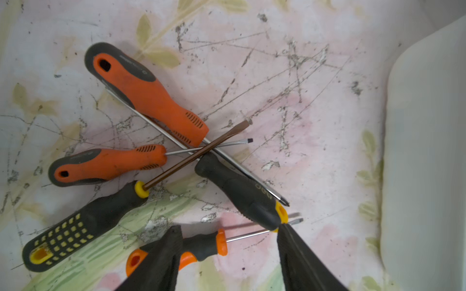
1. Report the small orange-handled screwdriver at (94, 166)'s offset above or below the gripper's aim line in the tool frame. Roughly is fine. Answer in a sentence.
Measured in the wrist cam image, the small orange-handled screwdriver at (94, 166)'s vertical distance from the end effector's aim line is 2 centimeters up.
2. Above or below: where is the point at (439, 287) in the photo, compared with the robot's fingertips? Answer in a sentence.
The point at (439, 287) appears below the robot's fingertips in the photo.
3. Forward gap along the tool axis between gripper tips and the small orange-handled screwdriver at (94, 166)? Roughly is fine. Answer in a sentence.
Ignoring sideways offset, the small orange-handled screwdriver at (94, 166) is ahead of the fingertips along the gripper's pointing direction by 4 centimeters.
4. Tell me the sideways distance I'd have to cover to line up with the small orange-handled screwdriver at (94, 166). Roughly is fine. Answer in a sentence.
Lining my fingers up with the small orange-handled screwdriver at (94, 166) takes a sideways move of 10 centimeters to the left.
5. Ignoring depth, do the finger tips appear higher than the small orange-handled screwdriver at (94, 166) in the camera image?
No.
